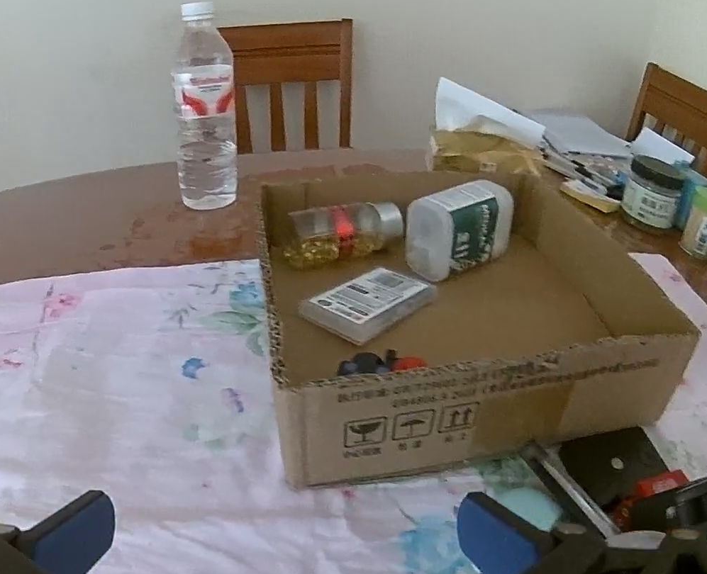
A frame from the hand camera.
> In this picture, how far from the camera is point (459, 456) (centimeters)? No need to be exact. Answer in JSON.
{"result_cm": 27}
> Quick one: point (223, 25) or point (52, 392), which is farther out from the camera? Answer in JSON.
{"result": "point (223, 25)"}
> Which one is more in the foreground, point (299, 97) or point (53, 384)? Answer in JSON.
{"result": "point (53, 384)"}
> Would point (316, 401) be farther from the viewpoint than point (487, 203)? Answer in JSON.
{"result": false}
> What's the distance between point (316, 401) and point (459, 456) (centimeters)? No need to be exact. Answer in JSON.
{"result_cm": 10}
> Give the 3D distance separating point (487, 203) and point (299, 97). Give it in centimeters. No need to be exact. Answer in JSON.
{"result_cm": 96}
